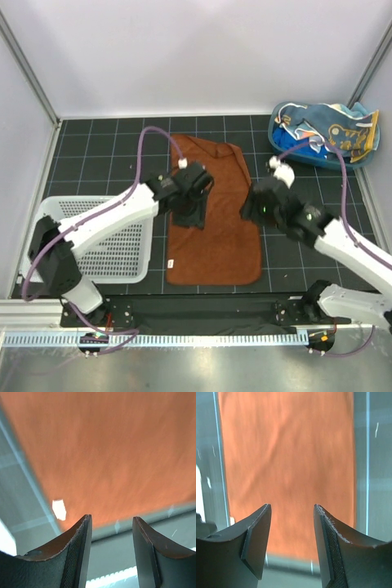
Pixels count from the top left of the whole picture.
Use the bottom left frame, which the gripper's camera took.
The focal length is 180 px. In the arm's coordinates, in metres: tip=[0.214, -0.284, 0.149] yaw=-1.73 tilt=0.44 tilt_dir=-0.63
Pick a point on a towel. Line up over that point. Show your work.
Towel: at (119, 455)
Going straight down, the gripper lands at: (94, 469)
Offset right in the image ≈ 0.039 m
Offset up in the image ≈ 0.018 m
Image right, in the arm's axes = (cos(yaw), sin(yaw)) = (cos(-1.73), sin(-1.73)) = (-0.159, -0.987)
Image up, in the arm's axes = (-sin(yaw), cos(yaw)) = (0.987, -0.159)
Move = offset right × image right + offset up × image up = 0.039 × (-0.159, -0.987) + 0.018 × (0.987, -0.159) = (0.012, -0.041) m
New position = tip + move = (0.214, -0.284) + (0.012, -0.041) = (0.226, -0.325) m
Distance to move = √(0.012² + (-0.041)²) = 0.043 m
Lined up already (within 0.02 m)? 0.043 ≥ 0.02, so no
